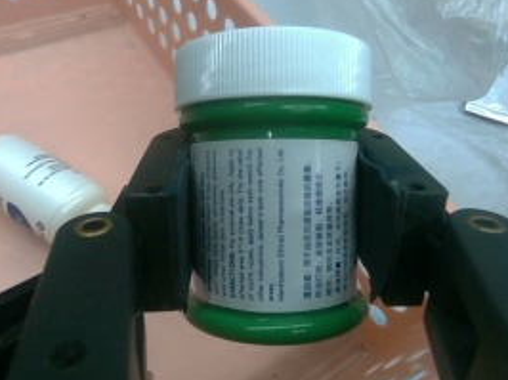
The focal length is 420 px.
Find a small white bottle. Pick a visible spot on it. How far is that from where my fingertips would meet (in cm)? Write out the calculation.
Where the fingertips would meet: at (265, 169), depth ≈ 10.8 cm
Small white bottle: at (37, 188), depth ≈ 16.2 cm
Ahead = object depth − fingertip depth = 16.2 − 10.8 = 5.4 cm
Right of the fingertips ≈ -8.7 cm
Down from the fingertips ≈ 0.5 cm
Straight-line distance = √(ahead² + right² + down²) = √(5.4² + (-8.7)² + 0.5²) = 10.3 cm
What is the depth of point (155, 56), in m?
0.248
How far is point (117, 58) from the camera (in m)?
0.249
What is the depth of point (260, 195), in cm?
7.3
